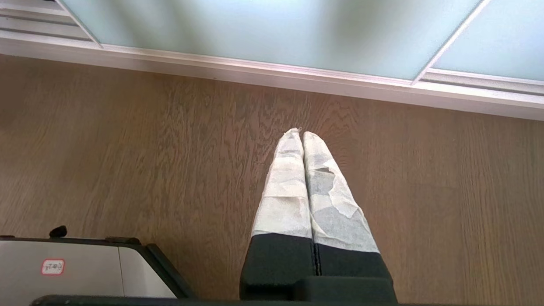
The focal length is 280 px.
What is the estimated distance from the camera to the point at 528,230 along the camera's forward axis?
27.39 inches

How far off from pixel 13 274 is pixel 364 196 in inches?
27.20

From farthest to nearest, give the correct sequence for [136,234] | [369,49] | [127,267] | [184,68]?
[184,68] → [136,234] → [369,49] → [127,267]

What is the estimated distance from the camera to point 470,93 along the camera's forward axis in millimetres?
700

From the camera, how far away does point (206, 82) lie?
2.633ft

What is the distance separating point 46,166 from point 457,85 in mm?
1073

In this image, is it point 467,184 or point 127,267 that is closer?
point 127,267

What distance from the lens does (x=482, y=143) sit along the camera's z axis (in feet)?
2.451

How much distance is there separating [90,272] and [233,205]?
0.338 m

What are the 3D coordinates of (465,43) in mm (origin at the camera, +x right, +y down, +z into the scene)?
(389, -219, 559)

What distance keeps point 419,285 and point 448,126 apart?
42.0cm

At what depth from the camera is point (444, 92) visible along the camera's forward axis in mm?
706

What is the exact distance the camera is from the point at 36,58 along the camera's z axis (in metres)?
0.827

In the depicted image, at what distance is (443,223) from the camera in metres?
0.696

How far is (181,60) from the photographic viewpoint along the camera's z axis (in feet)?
2.437

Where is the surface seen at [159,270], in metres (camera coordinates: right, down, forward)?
(-0.168, 0.177, 0.422)

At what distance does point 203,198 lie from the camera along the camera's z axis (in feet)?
2.334

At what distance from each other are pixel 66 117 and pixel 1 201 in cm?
25.8

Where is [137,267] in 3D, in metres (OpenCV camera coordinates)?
(-0.202, 0.173, 0.422)

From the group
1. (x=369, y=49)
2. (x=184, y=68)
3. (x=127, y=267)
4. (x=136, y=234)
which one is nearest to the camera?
(x=127, y=267)

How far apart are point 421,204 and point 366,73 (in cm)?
35.8

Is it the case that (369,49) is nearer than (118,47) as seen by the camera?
Yes

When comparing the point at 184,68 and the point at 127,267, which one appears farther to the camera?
the point at 184,68
